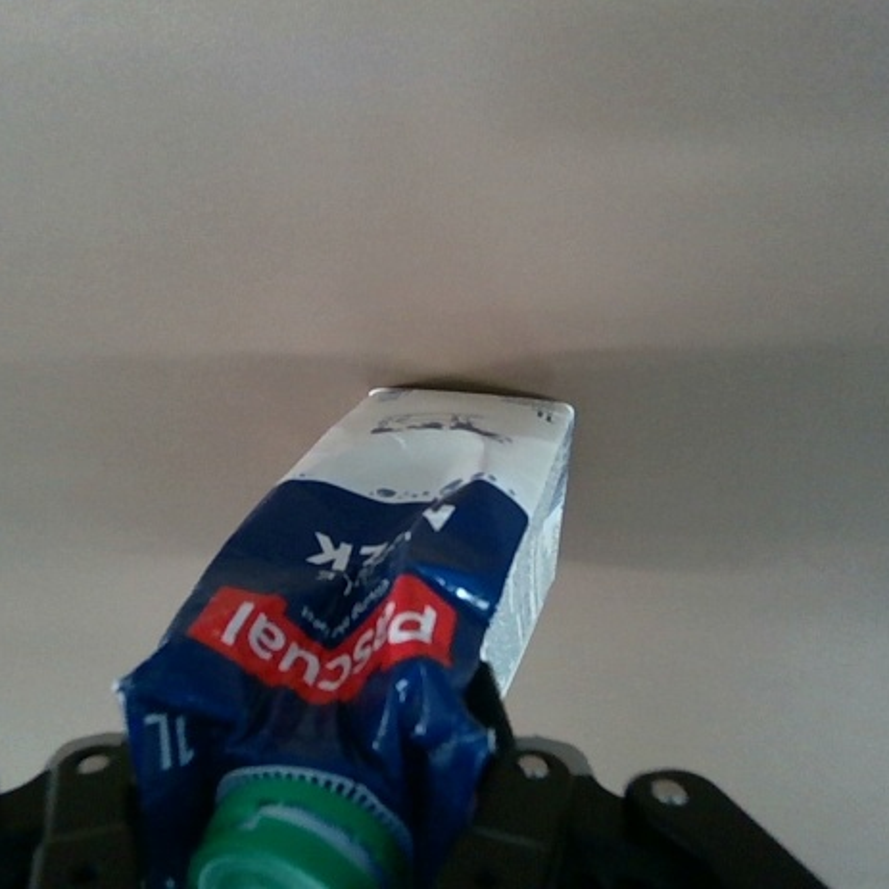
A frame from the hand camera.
> Looking at this photo, what's the depth of the green cap? Roughly is fine.
10cm
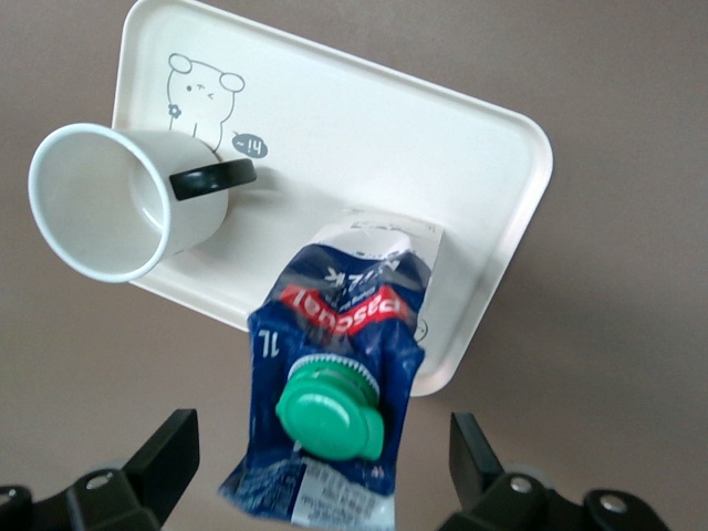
> Looking at this photo, what's the depth of the bear drawing? Roughly is fine.
31cm
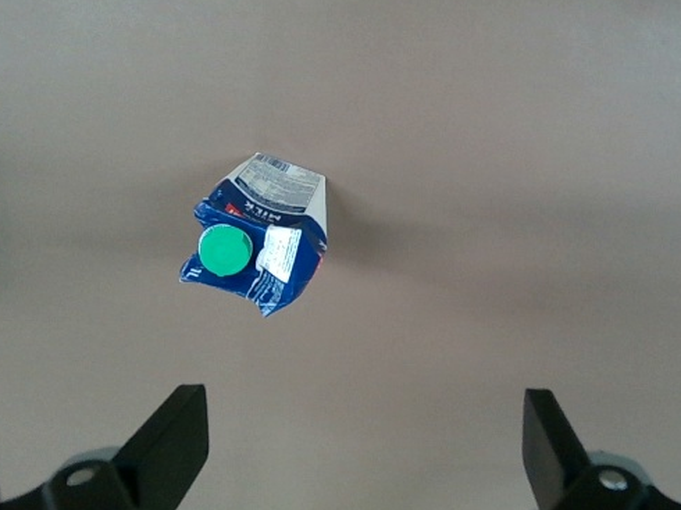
> Looking at this photo, what's the depth of the green cap? Roughly is fine.
34cm
